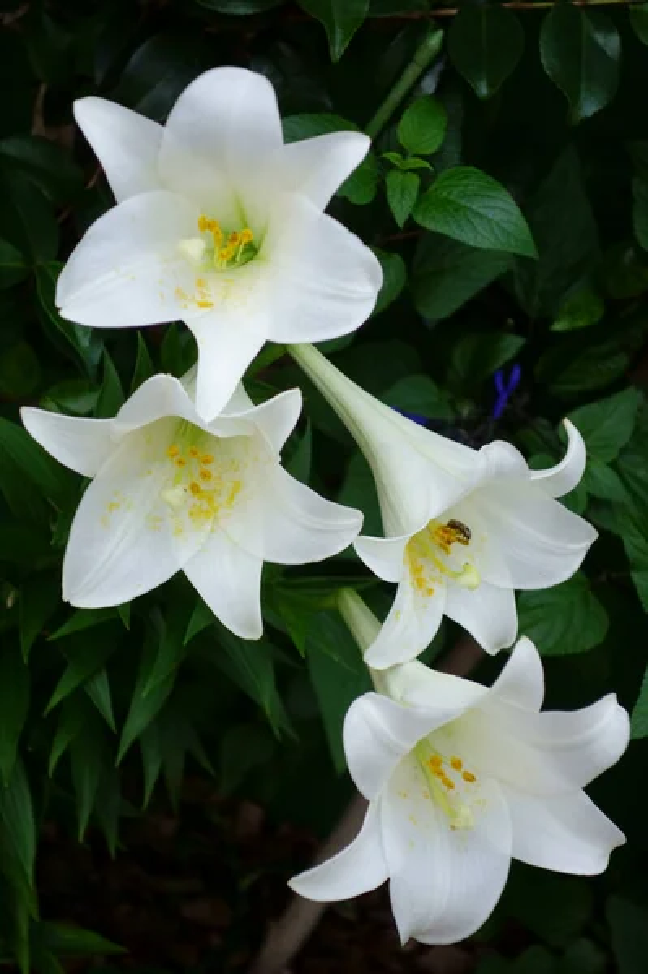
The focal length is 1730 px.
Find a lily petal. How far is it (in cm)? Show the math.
Location: (442, 859)
Edges: (413, 758), (455, 942)
Size in pixels = sqrt((455 - 413)^2 + (942 - 758)^2) = 189 px
Physical size: about 6.6 cm
Depth = focal length * physical size / size in pixels = 1730 * 6.6 / 189 = 60.4 cm
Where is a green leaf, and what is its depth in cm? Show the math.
Location: (557, 239)
Edges: (543, 315), (574, 150)
Size in pixels = sqrt((574 - 543)^2 + (315 - 150)^2) = 168 px
Physical size: about 7.4 cm
Depth = focal length * physical size / size in pixels = 1730 * 7.4 / 168 = 76.2 cm
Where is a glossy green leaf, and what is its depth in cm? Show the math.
Location: (475, 211)
Edges: (427, 190), (533, 242)
Size in pixels = sqrt((533 - 427)^2 + (242 - 190)^2) = 118 px
Physical size: about 4.3 cm
Depth = focal length * physical size / size in pixels = 1730 * 4.3 / 118 = 63.0 cm
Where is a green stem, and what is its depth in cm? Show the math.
Location: (406, 80)
Edges: (369, 137), (440, 30)
Size in pixels = sqrt((440 - 369)^2 + (137 - 30)^2) = 128 px
Physical size: about 5.1 cm
Depth = focal length * physical size / size in pixels = 1730 * 5.1 / 128 = 68.9 cm
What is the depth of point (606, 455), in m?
0.708
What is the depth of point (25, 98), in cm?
78.5
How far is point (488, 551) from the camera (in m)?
0.625
